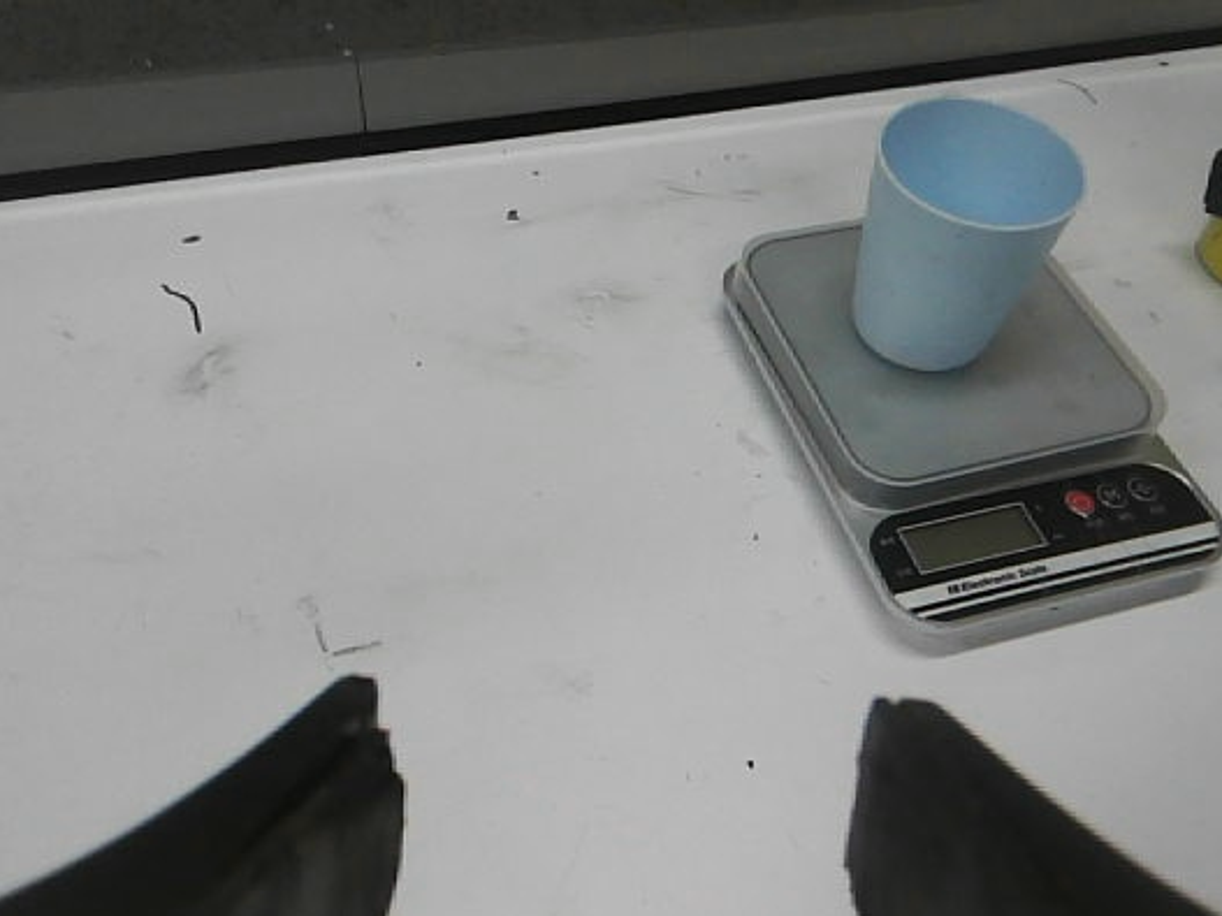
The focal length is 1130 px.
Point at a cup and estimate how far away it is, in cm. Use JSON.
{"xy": [977, 184], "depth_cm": 44.5}
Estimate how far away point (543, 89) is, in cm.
58.7
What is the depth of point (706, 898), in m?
0.359
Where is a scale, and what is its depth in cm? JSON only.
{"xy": [1007, 492], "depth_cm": 44.3}
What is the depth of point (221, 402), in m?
0.465
